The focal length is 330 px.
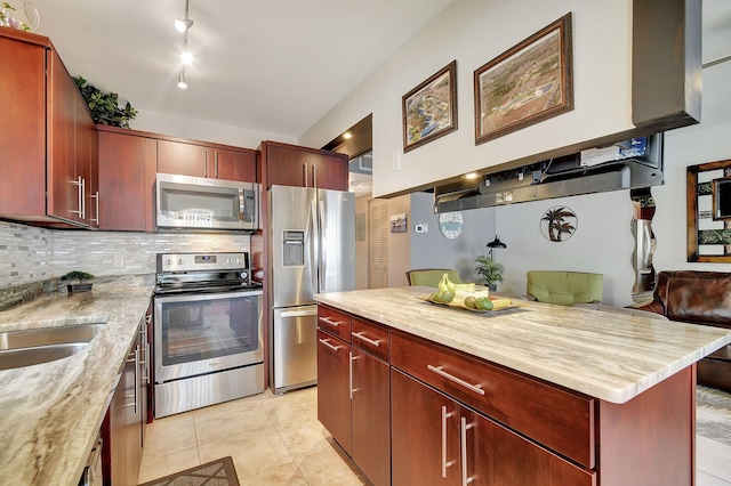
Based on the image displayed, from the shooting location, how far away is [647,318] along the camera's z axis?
1.43m

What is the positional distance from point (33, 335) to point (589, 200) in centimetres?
554

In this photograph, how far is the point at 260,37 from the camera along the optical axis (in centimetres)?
220

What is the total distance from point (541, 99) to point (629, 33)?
35cm

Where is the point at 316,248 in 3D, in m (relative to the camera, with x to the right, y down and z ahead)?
(-0.44, 0.05, 2.96)

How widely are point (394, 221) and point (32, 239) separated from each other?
4.12 meters

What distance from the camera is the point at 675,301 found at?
328cm

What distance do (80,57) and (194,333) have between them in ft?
7.16

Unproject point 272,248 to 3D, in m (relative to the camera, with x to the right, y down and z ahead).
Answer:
(-0.79, 0.04, 2.81)

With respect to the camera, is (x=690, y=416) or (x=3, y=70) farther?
(x=3, y=70)

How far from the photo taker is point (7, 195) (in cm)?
142

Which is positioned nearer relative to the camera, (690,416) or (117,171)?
(690,416)

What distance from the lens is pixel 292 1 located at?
1.90m

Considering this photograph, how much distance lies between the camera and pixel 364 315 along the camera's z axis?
5.30 ft

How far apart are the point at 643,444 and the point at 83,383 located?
1480 mm

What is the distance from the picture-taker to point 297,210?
2877 millimetres

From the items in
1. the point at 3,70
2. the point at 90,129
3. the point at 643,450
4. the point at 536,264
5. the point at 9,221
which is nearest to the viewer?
the point at 643,450

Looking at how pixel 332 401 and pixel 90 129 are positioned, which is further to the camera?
pixel 90 129

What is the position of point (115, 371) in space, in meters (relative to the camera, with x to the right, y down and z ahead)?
(-0.68, 0.35, 0.90)

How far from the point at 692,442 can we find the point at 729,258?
3428 millimetres

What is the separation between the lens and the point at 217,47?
229cm

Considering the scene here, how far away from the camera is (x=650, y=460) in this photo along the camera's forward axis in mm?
938

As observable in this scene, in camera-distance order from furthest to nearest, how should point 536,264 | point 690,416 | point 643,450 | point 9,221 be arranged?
point 536,264, point 9,221, point 690,416, point 643,450
